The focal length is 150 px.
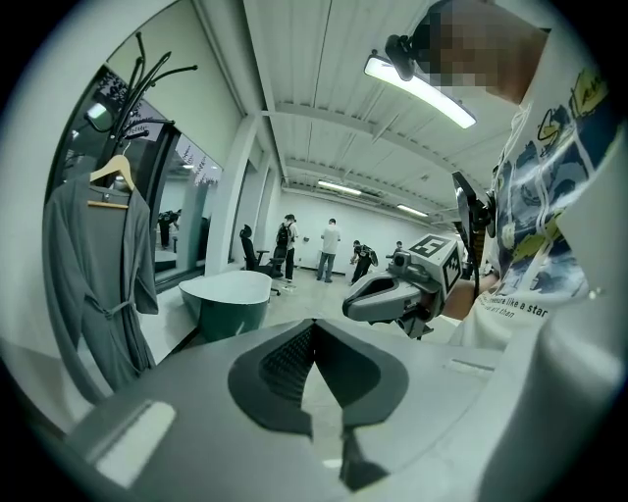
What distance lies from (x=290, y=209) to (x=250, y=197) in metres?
1.769

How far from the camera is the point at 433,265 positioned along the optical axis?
158mm

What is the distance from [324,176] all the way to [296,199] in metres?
1.083

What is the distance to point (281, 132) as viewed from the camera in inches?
82.79

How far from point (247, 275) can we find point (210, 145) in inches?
59.97

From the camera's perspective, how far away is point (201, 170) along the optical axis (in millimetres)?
1253

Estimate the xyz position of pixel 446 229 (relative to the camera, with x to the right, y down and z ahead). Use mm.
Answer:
(4757, -700, 4261)

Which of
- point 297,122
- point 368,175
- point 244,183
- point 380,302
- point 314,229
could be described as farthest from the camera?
point 314,229

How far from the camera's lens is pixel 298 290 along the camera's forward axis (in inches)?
111.83

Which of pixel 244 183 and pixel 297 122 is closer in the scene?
pixel 297 122

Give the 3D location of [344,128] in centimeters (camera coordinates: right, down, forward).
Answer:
(41.4, -164.8, 167.3)

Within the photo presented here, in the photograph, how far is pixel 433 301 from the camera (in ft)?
0.504

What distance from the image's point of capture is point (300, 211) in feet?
13.729

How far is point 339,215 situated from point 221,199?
3.357 metres

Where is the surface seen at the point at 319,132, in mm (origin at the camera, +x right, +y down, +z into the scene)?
(81, -1946, 2094)

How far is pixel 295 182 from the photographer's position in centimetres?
399.9

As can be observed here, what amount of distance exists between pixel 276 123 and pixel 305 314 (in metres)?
2.866

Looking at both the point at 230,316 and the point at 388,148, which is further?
the point at 388,148

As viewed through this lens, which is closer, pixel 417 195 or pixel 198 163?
pixel 198 163

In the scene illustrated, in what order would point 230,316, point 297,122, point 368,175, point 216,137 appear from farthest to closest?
point 368,175 → point 297,122 → point 216,137 → point 230,316

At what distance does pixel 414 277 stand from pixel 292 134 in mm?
2976

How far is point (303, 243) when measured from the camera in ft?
14.052

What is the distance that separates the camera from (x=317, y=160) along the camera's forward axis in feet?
9.941
